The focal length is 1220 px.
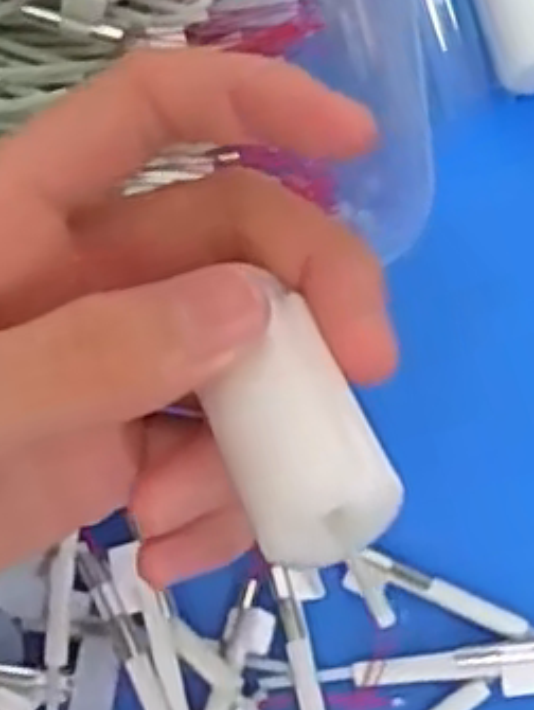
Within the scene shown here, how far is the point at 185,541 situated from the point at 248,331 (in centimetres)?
3.9

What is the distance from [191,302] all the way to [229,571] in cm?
10.4

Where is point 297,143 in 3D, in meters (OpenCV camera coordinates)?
(0.005, -0.034, 0.193)

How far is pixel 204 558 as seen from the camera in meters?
0.20

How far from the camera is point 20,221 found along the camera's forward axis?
190 mm

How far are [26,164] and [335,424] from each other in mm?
65

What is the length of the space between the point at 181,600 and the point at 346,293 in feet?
0.33

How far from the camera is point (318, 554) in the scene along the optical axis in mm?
175

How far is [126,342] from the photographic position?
0.18m

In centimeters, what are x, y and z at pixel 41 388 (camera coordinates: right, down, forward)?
(-3.3, 0.5, 17.7)

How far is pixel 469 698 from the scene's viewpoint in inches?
10.41

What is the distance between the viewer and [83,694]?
261 mm

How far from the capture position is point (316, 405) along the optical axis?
177 millimetres

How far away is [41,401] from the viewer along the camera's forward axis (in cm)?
17.7

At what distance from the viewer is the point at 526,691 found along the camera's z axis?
0.26m

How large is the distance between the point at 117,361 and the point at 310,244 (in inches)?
1.58

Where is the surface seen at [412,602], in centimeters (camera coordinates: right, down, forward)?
(3.1, 5.3, 27.0)

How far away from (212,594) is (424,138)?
0.13m
